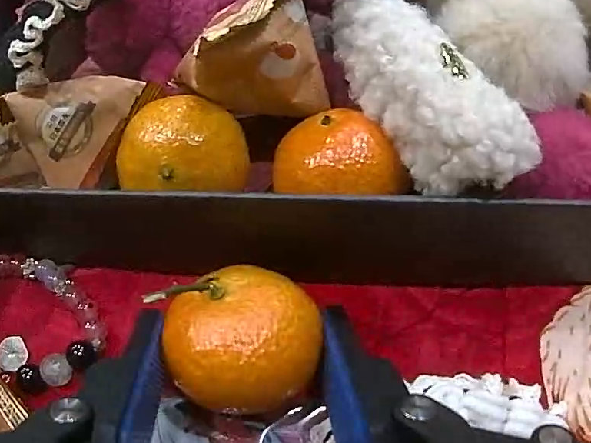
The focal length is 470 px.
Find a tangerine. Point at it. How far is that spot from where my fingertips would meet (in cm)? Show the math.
Where the fingertips would meet: pixel (247, 326), depth ≈ 12.9 cm
Tangerine: pixel (240, 332), depth ≈ 9.9 cm
Ahead = object depth − fingertip depth = 9.9 − 12.9 = -3.0 cm
Right of the fingertips ≈ -0.2 cm
Down from the fingertips ≈ -0.7 cm
Total distance = √(ahead² + right² + down²) = √((-3.0)² + (-0.2)² + (-0.7)²) = 3.1 cm
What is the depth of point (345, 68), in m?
0.135
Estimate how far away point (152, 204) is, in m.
0.120
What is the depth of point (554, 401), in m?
0.099
